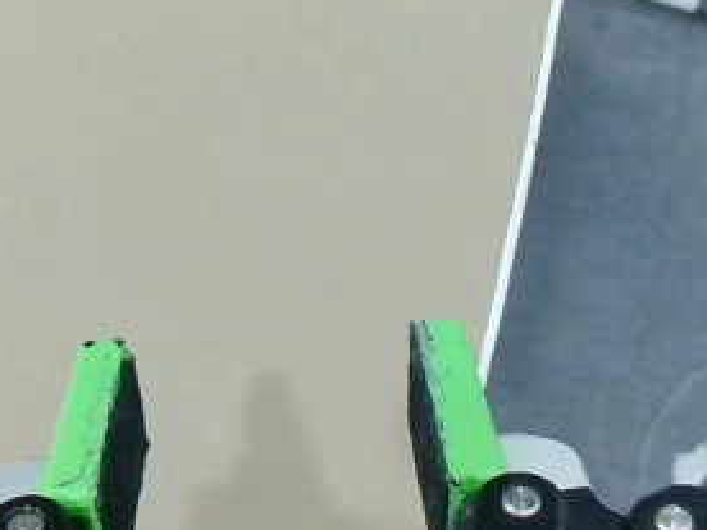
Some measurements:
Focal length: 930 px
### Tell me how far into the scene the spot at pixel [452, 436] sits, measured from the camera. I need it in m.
0.123 m

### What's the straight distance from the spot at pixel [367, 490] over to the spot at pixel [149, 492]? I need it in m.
0.057 m

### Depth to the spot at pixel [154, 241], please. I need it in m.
0.249 m

